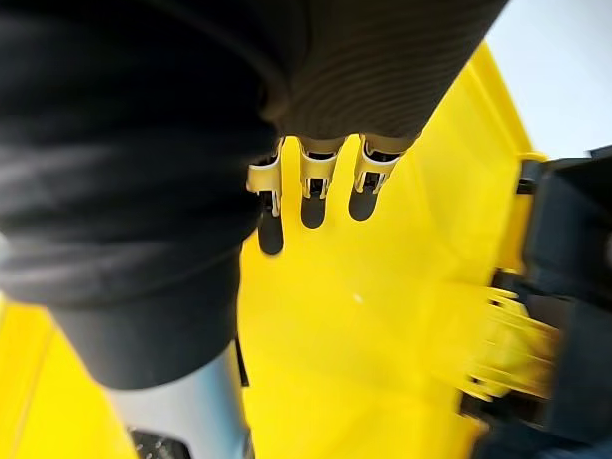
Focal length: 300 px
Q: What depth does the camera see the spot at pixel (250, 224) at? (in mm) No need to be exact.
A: Approximately 62mm
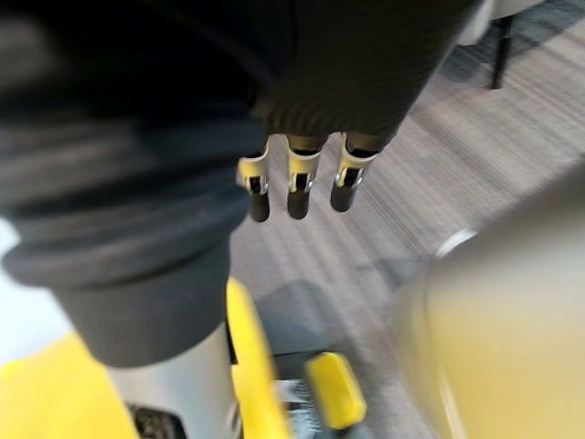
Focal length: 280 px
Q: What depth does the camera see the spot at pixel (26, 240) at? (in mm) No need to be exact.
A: Approximately 45mm
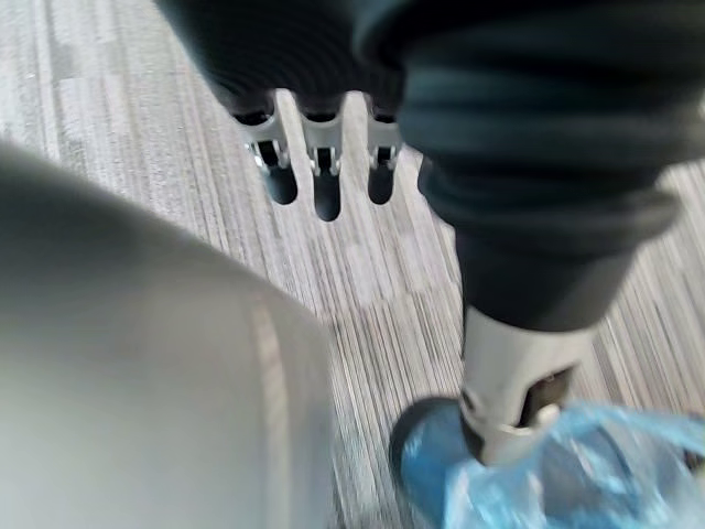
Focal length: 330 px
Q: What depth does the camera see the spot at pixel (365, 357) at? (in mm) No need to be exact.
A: Approximately 526mm
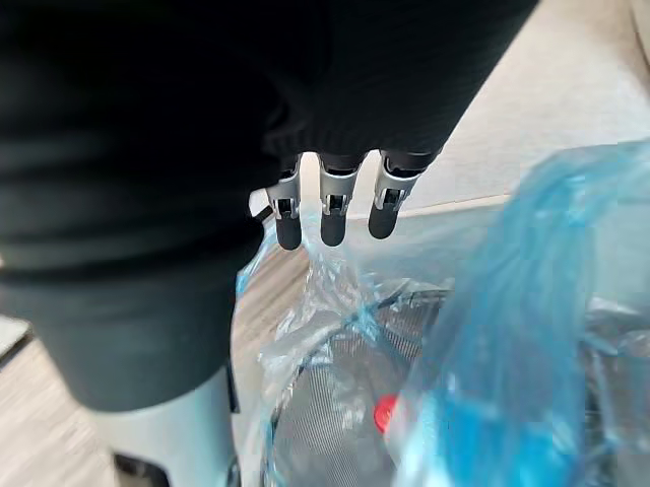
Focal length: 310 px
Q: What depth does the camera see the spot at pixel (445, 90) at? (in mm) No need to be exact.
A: Approximately 73mm
